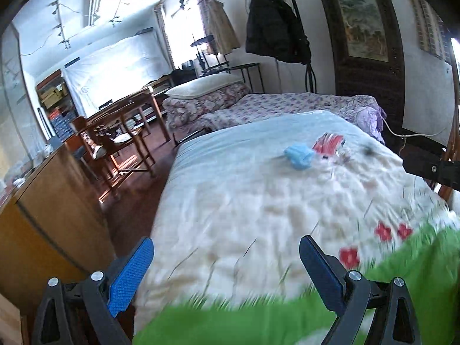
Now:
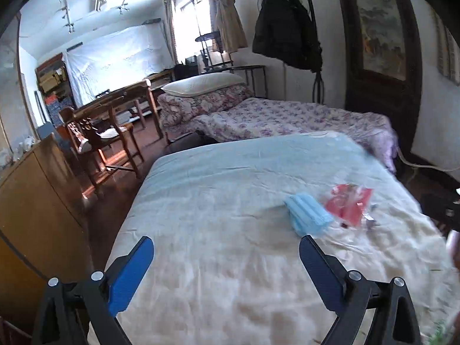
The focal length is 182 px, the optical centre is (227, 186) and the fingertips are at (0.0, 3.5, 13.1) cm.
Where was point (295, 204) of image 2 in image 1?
[292, 150]
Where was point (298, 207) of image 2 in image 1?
[293, 151]
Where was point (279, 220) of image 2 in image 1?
[282, 162]
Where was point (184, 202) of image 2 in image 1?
[214, 164]
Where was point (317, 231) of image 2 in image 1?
[306, 159]
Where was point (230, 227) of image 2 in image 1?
[250, 169]
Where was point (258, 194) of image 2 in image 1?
[266, 152]
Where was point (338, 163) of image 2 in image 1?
[322, 129]
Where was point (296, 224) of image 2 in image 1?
[293, 160]
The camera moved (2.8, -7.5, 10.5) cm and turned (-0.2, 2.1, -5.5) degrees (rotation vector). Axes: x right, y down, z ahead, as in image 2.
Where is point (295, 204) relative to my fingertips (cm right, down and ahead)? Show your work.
Same point in image 1: (292, 150)
Lens distortion: too large to triangulate
Depth by eye ≈ 20.0 cm
Right of the camera ≈ 7.9 cm
Down from the camera ≈ 2.1 cm
Offset = (right, down, depth) − fingertips = (7.9, 2.1, 20.0) − (0.0, 3.5, 13.1) = (7.9, -1.4, 6.9) cm
Between the fingers? no
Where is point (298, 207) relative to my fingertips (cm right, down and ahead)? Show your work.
Same point in image 1: (293, 151)
Lens distortion: too large to triangulate
Depth by eye ≈ 19.3 cm
Right of the camera ≈ 8.0 cm
Down from the camera ≈ 2.4 cm
Offset = (right, down, depth) − fingertips = (8.0, 2.4, 19.3) − (0.0, 3.5, 13.1) = (8.0, -1.1, 6.2) cm
Between the fingers? no
